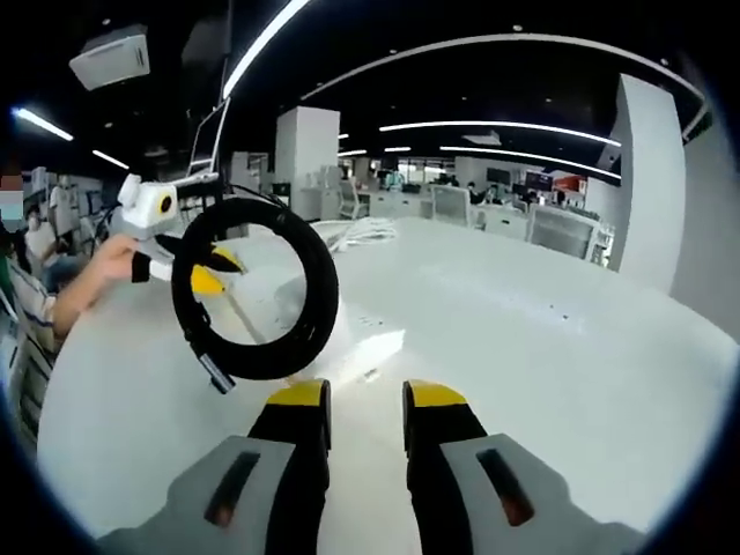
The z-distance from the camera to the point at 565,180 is 143 inches.
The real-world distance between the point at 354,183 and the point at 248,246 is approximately 122 inches.
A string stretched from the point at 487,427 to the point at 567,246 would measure 55 inches.
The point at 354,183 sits 132 inches from the camera.
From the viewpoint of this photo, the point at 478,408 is 6 inches away.
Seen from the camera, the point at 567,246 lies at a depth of 41 inches.
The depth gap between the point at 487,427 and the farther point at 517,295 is 8 inches.
